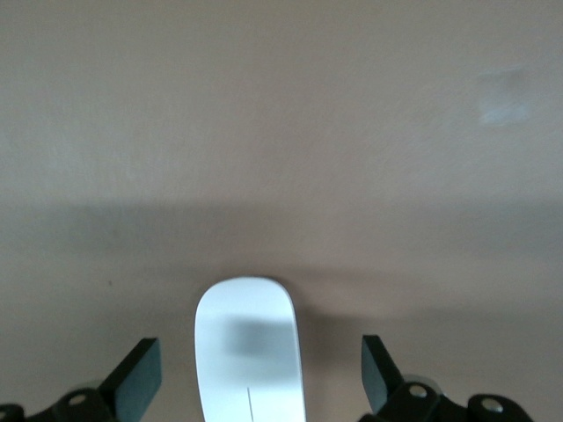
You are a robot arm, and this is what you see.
the surface at [370, 162] depth - 187 mm
the surface at [252, 54] depth from viewpoint - 185 mm
estimated depth of the surface at [304, 152] - 189 mm
the surface at [175, 236] to the surface at [252, 54] straight line - 112 mm
the surface at [175, 236] depth estimate - 199 mm
direct distance the surface at [332, 379]–the surface at [396, 28] - 200 mm
the surface at [396, 28] camera range - 179 mm
the surface at [84, 206] depth (from camera) - 201 mm
